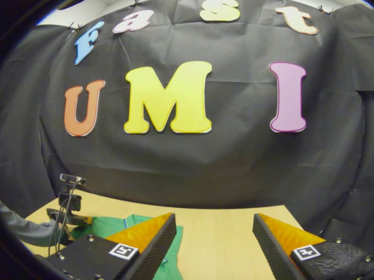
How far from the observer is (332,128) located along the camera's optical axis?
45.8 cm

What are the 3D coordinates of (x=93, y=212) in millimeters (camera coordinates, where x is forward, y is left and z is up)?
(539, 433, -345)

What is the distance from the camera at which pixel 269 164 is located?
53.8cm

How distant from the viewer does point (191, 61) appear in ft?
1.848

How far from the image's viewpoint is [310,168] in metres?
0.499

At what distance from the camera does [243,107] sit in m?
0.534

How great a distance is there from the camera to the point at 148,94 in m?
0.599

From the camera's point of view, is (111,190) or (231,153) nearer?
(231,153)

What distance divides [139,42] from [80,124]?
0.528 meters

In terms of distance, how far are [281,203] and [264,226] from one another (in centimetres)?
61.1

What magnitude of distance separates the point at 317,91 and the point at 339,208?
692 mm

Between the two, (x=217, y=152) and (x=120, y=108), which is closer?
(x=217, y=152)

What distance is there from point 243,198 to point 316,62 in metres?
0.771

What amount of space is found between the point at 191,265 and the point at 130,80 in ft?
2.549

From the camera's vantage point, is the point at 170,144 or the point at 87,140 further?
the point at 87,140

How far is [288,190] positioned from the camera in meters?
0.533

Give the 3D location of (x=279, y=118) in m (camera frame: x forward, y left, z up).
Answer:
(0.506, -0.335, 0.094)

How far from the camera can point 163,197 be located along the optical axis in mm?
631

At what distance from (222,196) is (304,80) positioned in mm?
651

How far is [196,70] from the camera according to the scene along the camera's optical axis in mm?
559

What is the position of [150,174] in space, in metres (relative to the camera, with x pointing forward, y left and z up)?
(0.622, 0.152, -0.158)
